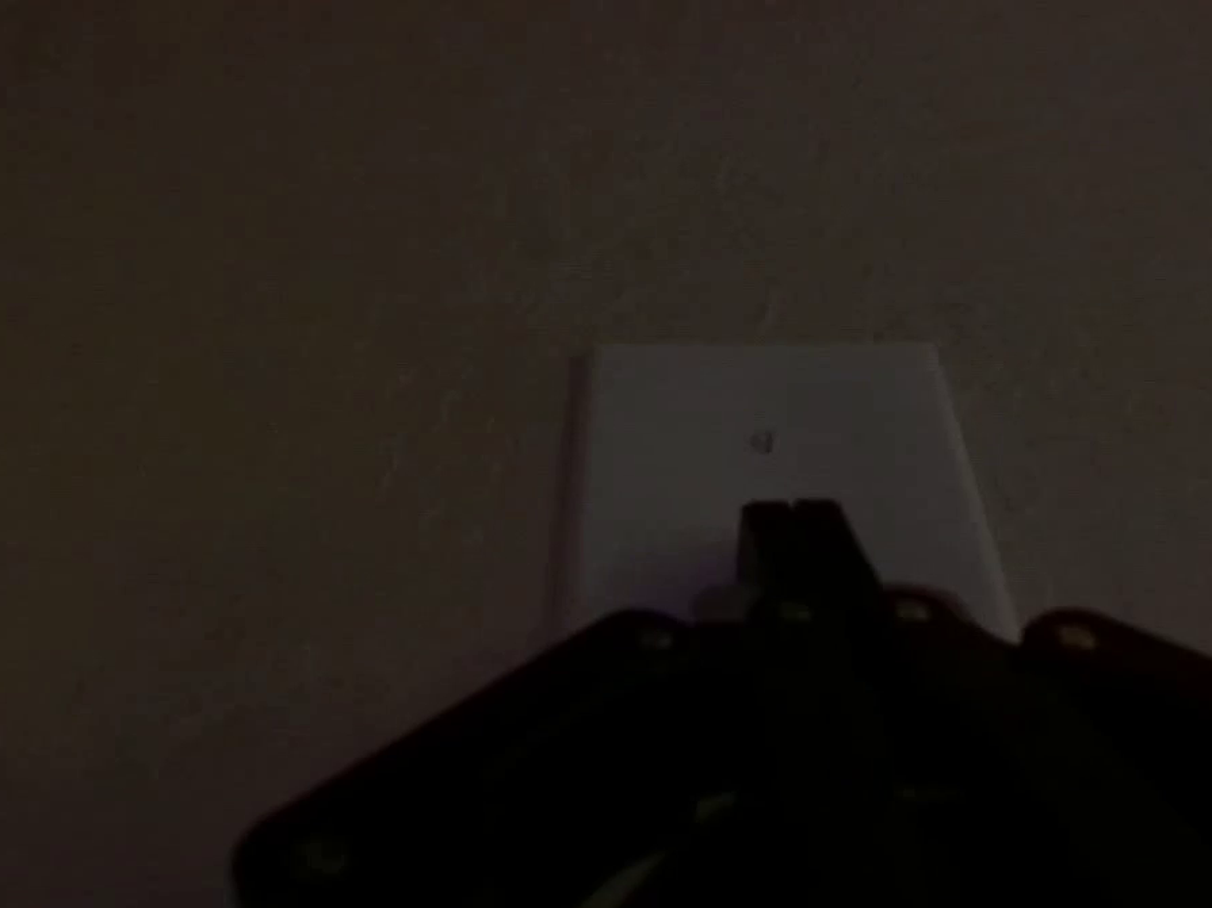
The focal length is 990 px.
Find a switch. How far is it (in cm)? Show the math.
Position in the image: (769, 475)
Endpoints: (562, 490), (978, 490)
Size in pixels = 978 - 562 = 416 px
Real size ≈ 8.2 cm
Depth = focal length * real size / size in pixels = 990 * 8.2 / 416 = 19.5 cm
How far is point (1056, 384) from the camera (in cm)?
21.6
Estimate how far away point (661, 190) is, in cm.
27.5
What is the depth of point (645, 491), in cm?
19.9
